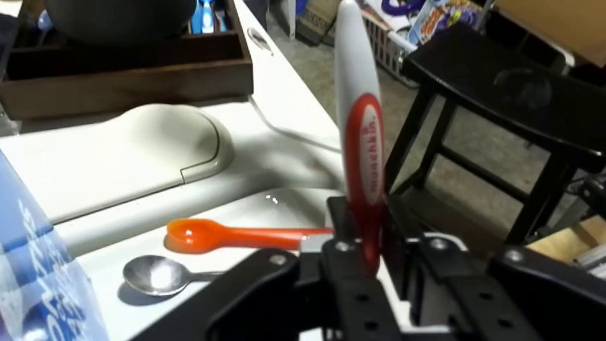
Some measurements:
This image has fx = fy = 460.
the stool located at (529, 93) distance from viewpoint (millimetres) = 1035
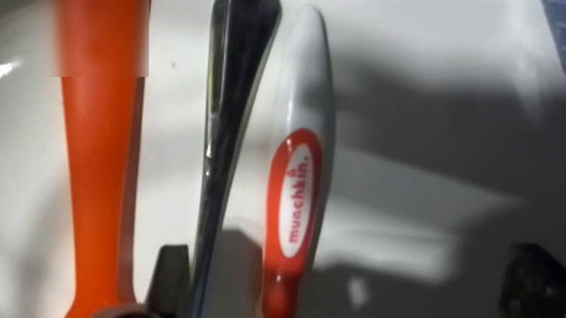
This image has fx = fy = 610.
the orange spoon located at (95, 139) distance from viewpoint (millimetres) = 174
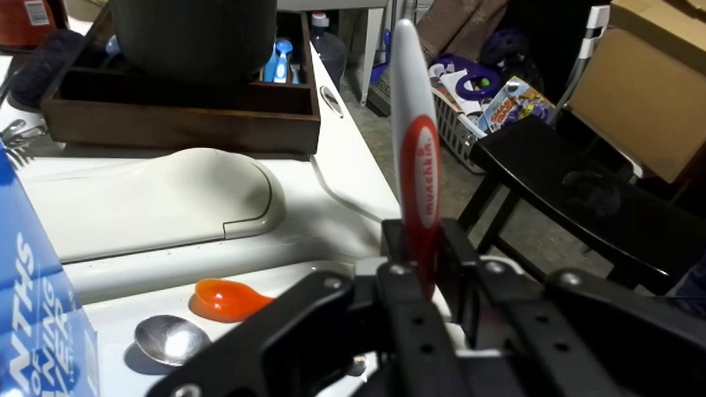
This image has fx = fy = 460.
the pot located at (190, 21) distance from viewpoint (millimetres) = 465
